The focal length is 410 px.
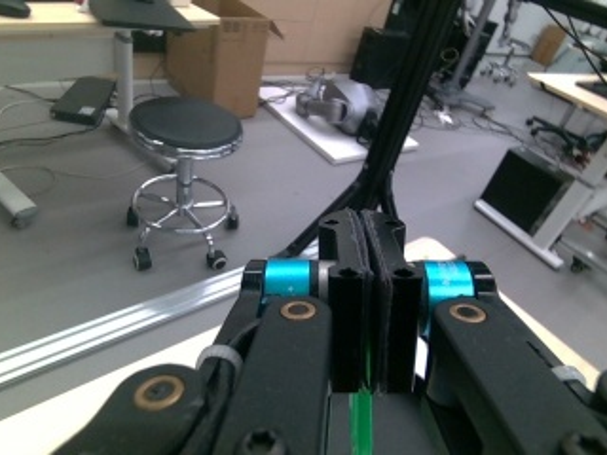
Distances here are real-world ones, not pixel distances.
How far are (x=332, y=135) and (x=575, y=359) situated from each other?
1874 millimetres

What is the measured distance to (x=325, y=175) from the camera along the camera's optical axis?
2000 millimetres

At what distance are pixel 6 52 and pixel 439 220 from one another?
179.1cm

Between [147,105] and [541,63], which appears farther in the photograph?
[541,63]

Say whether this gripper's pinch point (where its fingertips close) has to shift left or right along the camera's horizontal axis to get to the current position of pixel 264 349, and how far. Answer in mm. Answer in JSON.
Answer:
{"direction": "left", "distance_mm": 20}

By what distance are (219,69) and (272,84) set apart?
730 millimetres

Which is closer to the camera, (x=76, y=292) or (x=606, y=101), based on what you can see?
(x=76, y=292)

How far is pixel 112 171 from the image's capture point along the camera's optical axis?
1.660 meters

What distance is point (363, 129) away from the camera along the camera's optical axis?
89.74 inches

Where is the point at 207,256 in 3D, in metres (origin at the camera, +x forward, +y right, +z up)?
(1.352, -0.310, -0.096)

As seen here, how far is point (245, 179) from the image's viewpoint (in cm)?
181.6

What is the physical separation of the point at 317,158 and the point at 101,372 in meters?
1.410

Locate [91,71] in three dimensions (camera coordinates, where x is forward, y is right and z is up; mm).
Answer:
(1640, -829, 615)

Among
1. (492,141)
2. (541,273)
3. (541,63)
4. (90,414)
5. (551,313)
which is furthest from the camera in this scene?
(541,63)

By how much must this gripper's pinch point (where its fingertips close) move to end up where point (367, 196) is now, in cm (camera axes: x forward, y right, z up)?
(136.9, 21.7, 12.0)

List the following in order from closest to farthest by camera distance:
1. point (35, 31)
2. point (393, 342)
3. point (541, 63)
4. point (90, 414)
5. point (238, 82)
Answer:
point (393, 342) < point (90, 414) < point (35, 31) < point (238, 82) < point (541, 63)

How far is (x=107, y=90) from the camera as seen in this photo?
207.5cm

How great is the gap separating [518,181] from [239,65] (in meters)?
1.466

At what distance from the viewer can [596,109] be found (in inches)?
58.38

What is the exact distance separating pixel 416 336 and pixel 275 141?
212.5cm

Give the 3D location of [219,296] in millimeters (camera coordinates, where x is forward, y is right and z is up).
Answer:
(1278, -258, -213)

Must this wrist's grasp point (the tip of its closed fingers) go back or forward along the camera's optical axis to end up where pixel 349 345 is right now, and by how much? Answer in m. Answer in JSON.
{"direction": "back", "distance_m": 0.030}

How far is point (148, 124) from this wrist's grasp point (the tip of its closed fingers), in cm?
113.4

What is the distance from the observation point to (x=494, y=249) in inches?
72.00

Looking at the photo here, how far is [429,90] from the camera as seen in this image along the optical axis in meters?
3.227

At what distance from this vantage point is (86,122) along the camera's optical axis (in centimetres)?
186.7

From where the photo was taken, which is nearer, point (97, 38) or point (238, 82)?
point (97, 38)
